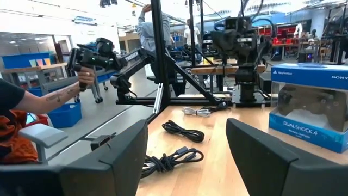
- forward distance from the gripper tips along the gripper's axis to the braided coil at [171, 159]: 21.4 cm
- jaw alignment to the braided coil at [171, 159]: left 1.5 cm, down 20.3 cm
